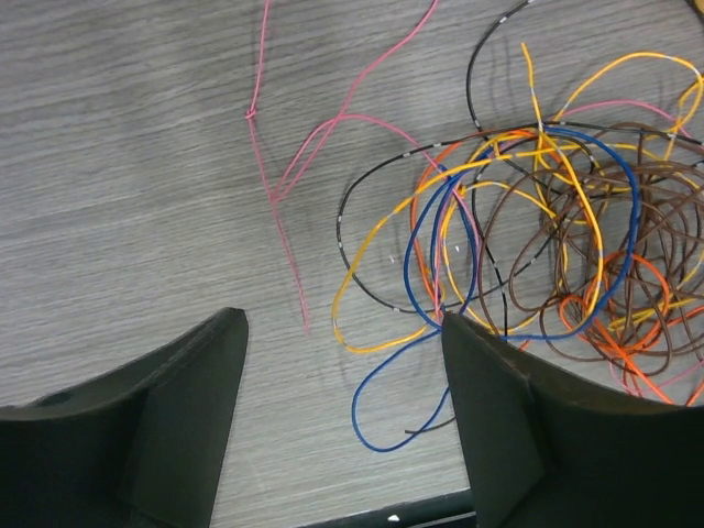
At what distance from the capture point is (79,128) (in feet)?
0.620

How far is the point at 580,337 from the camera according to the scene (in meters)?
0.247

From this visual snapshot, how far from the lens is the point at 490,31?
7.49 inches

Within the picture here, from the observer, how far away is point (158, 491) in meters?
0.078

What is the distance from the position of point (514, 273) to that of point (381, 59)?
0.125 m

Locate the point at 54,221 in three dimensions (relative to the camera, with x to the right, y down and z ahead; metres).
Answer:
(-0.141, -0.021, 0.202)

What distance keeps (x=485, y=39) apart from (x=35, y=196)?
0.217 meters

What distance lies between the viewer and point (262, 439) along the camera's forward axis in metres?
0.258

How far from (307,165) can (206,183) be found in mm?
48

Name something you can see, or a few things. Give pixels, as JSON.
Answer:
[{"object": "pink strand", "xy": [273, 198]}]

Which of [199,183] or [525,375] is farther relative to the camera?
[199,183]

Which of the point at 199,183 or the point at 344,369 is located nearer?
the point at 199,183

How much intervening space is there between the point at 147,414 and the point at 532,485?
2.64 inches

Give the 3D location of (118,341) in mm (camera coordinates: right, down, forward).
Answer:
(-124, 40, 227)

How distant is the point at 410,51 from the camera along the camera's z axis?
19.0 centimetres

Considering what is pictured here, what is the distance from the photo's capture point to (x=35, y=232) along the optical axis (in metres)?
0.203

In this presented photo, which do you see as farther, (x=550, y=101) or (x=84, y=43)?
(x=550, y=101)

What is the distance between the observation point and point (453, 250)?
22.5 centimetres
